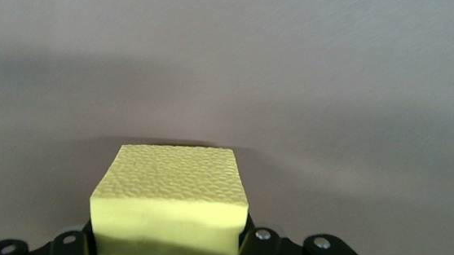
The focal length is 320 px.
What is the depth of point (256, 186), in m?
0.197
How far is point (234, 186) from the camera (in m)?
0.127
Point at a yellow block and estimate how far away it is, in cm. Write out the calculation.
Location: (169, 205)
Endpoints: (90, 213), (247, 213)
Size in pixels = 247 - 90 = 157 px
Real size ≈ 5.7 cm
Depth = focal length * real size / size in pixels = 320 * 5.7 / 157 = 11.6 cm
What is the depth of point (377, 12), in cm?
17.7
